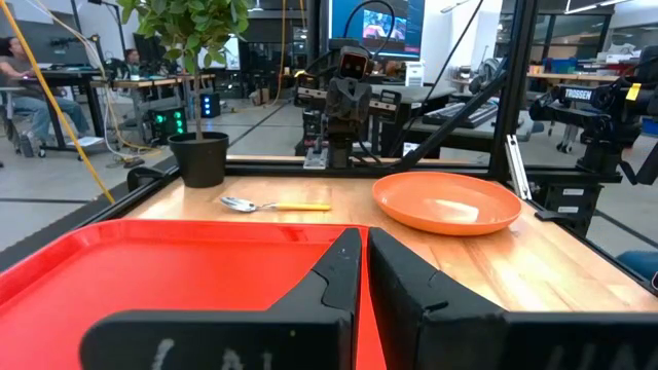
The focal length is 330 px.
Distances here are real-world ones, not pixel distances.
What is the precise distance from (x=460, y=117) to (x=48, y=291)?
2.427 feet

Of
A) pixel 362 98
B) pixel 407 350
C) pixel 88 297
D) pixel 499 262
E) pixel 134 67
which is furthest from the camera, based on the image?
pixel 134 67

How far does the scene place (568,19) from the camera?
4636 mm

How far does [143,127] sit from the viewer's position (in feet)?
13.527

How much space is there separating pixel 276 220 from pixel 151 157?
3975mm

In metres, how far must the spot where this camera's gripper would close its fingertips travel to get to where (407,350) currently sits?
0.045

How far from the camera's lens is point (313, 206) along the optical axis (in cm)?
59.7

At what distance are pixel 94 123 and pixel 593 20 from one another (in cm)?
672.0

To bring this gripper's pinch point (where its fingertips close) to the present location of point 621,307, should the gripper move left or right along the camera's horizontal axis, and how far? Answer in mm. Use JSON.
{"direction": "right", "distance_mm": 299}

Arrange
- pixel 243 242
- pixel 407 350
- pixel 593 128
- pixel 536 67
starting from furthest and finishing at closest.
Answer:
pixel 536 67 → pixel 593 128 → pixel 243 242 → pixel 407 350

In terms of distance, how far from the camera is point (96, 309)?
1.127 feet

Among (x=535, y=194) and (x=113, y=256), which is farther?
(x=535, y=194)

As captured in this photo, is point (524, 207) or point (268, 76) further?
point (268, 76)

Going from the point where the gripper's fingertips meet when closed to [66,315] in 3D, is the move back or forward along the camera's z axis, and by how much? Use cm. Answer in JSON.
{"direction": "forward", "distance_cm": 22.7}

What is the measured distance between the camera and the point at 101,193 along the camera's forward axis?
2915 millimetres

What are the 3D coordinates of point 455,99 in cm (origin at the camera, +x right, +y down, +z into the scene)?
(53.3, -38.1, 142.5)

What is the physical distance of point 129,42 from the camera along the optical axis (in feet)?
13.668

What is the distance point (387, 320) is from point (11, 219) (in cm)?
332.9

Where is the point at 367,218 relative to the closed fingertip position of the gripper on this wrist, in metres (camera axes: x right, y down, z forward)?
(0.050, 0.032, 0.449)

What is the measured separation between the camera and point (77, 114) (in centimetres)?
403.3

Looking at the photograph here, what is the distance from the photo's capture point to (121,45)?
4115mm

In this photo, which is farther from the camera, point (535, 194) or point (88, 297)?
point (535, 194)

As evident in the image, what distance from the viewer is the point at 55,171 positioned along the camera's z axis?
3.491m

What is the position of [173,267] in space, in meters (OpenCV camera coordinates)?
(-0.200, 0.101, 0.418)

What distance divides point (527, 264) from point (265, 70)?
17.988 ft

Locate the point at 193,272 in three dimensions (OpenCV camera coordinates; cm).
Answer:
(-17.0, 10.4, 40.8)

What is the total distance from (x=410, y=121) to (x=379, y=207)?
1.868 feet
